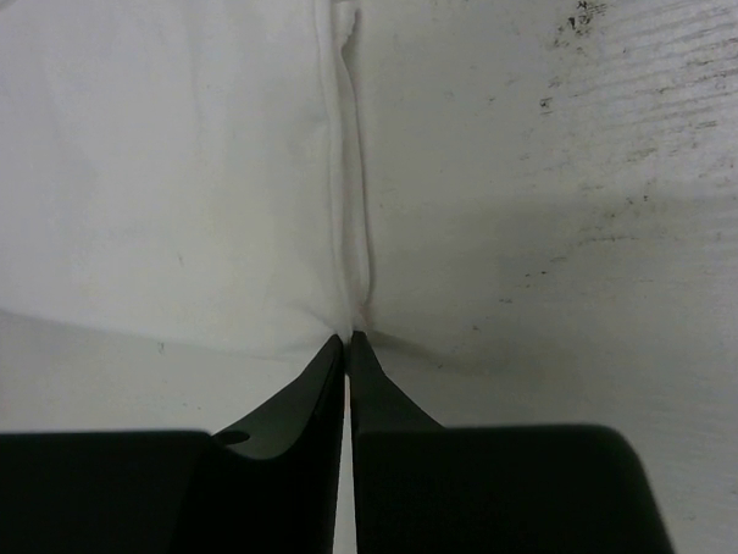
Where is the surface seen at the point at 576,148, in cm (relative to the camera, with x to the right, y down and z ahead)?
(4.8, -3.0, 11.0)

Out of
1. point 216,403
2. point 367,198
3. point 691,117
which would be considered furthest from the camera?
point 216,403

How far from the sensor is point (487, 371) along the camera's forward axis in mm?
133

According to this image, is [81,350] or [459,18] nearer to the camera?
[459,18]

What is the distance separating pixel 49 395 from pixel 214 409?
0.161 metres

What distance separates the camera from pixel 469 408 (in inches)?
5.43

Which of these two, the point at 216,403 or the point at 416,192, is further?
the point at 216,403

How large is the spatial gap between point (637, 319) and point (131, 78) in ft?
0.655

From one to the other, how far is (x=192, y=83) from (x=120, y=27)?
0.049 meters

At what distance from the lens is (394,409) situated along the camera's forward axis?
8.7 cm

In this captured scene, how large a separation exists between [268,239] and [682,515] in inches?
5.54

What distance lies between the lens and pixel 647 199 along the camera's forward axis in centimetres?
10.5

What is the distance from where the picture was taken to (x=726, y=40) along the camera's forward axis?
9.3 cm

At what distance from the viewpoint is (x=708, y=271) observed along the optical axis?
0.332 feet

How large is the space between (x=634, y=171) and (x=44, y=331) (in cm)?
31.0

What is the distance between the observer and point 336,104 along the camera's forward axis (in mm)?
142

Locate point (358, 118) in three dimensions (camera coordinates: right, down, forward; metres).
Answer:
(-0.003, -0.046, 0.140)

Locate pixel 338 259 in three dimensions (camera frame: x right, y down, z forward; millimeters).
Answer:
(-10, -6, 150)

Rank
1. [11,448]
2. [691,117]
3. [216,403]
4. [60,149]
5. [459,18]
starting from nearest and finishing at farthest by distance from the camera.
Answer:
[11,448], [691,117], [459,18], [216,403], [60,149]

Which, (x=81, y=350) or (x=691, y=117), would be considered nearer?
(x=691, y=117)

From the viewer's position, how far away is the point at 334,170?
146 millimetres

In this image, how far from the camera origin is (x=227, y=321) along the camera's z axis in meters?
0.187

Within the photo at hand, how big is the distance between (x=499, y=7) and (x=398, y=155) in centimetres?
4.3
